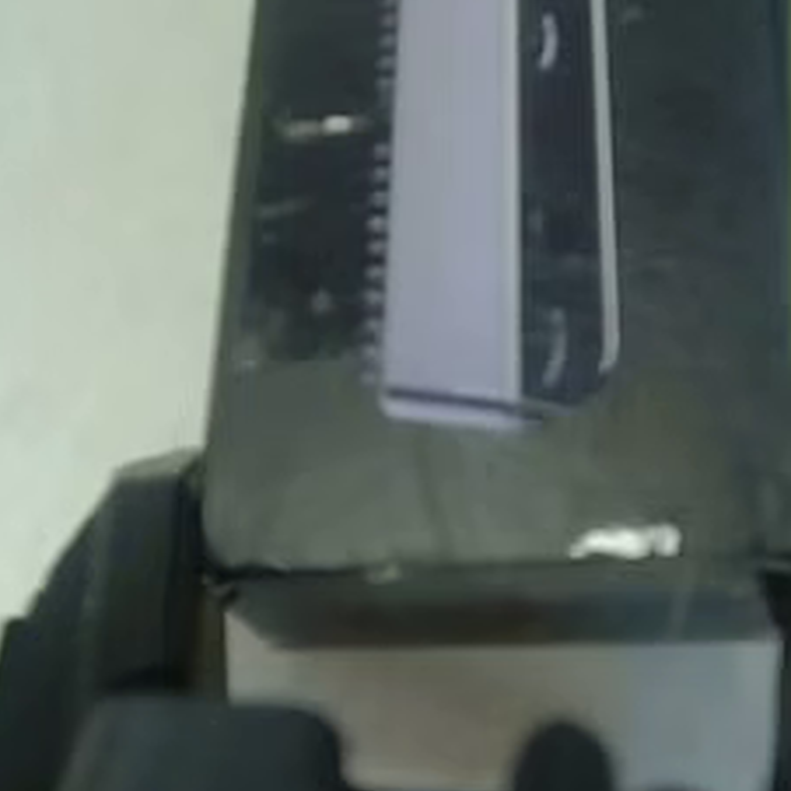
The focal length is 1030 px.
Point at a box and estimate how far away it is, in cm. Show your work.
Location: (509, 414)
Endpoints: (239, 175), (782, 164)
Span in the image = √((782 − 239)² + (175 − 164)²) = 543 px
Physical span ≈ 5.2 cm
Depth = focal length × physical span / span in the image = 1030 × 5.2 / 543 = 9.9 cm
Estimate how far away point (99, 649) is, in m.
0.075
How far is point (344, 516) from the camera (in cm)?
8.8
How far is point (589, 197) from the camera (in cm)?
9.7
